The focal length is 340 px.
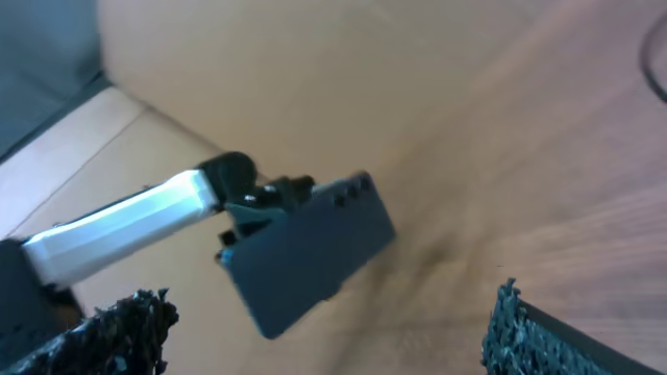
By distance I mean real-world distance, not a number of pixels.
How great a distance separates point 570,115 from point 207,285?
949mm

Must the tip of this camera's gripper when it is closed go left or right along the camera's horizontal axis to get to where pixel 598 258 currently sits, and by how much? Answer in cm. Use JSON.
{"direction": "right", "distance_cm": 19.4}

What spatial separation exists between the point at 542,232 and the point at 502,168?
0.369 feet

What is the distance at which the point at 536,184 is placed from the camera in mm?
330

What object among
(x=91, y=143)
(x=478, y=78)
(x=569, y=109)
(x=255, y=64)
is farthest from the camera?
(x=91, y=143)

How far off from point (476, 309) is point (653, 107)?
0.220m

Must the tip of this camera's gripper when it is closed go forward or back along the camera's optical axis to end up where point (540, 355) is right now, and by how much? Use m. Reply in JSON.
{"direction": "back", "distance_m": 0.020}

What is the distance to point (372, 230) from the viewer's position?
0.312m

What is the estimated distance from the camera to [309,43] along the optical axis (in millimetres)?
677

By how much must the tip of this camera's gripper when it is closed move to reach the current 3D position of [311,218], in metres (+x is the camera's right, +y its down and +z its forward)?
(-0.016, -0.008, 0.184)

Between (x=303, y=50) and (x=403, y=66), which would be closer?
(x=403, y=66)

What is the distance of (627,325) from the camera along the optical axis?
20.6 cm

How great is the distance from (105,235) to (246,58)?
54.6 cm

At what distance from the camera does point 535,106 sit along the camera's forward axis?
15.62 inches

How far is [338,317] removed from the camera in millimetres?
565

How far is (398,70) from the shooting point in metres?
0.652

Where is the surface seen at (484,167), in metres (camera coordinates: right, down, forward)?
(0.193, -0.024, 0.423)

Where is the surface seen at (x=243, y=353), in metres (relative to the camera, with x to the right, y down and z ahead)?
(-0.246, 0.475, 0.952)

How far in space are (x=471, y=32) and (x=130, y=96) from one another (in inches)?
40.57

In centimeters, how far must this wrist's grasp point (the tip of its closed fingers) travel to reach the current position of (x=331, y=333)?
50.2

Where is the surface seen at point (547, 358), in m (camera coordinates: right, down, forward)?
(0.047, 0.037, 0.072)

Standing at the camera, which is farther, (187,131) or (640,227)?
(187,131)

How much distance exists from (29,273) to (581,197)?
49.5 cm

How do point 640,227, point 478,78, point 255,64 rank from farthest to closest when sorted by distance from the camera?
point 255,64, point 478,78, point 640,227

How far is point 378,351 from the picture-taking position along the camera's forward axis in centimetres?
41.4

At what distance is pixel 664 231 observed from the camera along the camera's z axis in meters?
0.215

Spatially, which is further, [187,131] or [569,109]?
[187,131]
